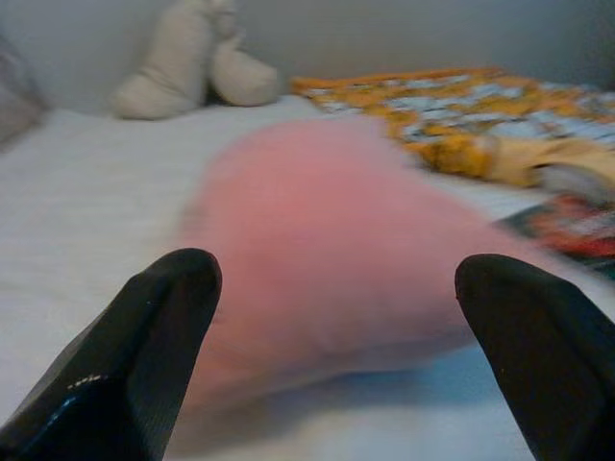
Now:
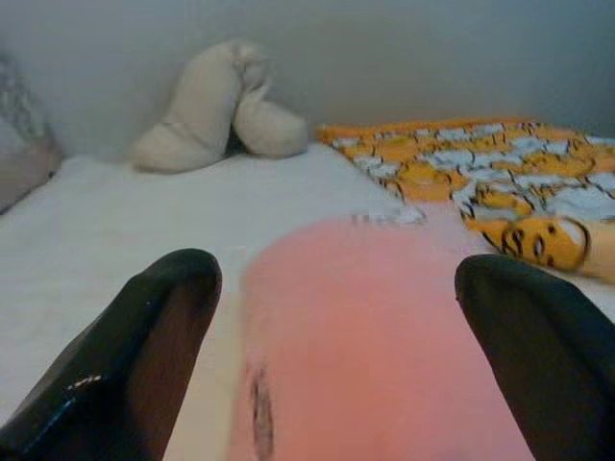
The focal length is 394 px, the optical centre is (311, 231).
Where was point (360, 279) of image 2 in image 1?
[276, 146]
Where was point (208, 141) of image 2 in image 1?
[184, 90]
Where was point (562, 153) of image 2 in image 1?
[515, 96]
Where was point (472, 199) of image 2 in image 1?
[421, 131]
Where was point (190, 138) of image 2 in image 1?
[168, 87]
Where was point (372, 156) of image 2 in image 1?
[340, 102]
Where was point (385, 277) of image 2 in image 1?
[296, 145]
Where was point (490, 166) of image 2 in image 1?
[448, 107]
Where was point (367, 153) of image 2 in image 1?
[335, 99]
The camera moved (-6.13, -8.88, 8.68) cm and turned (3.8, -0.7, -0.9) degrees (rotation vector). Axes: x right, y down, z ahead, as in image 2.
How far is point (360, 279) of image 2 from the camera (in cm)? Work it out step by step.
Match in image 1: (276, 146)
Lens distortion: small
Without the rotation = (276, 146) rotated by (-3.8, 0.7, 0.9) degrees = (282, 173)
Parallax in y = 173 - 279 = -106 px
Pixels from centre = 173 - 231 = -58 px
Depth = (focal length * move down - pixels from centre * move ahead) / parallax = (394 * (-8.88) - (-58) * 8.68) / (-106) = (-3498.72 - (-503.44)) / (-106) = -2995.28 / (-106) = 28.3 cm
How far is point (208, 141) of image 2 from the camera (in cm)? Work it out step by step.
Match in image 1: (184, 90)
Lens distortion: small
Without the rotation = (184, 90) rotated by (-3.8, 0.7, 0.9) degrees = (194, 117)
Parallax in y = 117 - 141 = -24 px
Pixels from centre = 117 - 231 = -114 px
Depth = (focal length * move down - pixels from centre * move ahead) / parallax = (394 * (-8.88) - (-114) * 8.68) / (-24) = (-3498.72 - (-989.52)) / (-24) = -2509.2 / (-24) = 104.5 cm
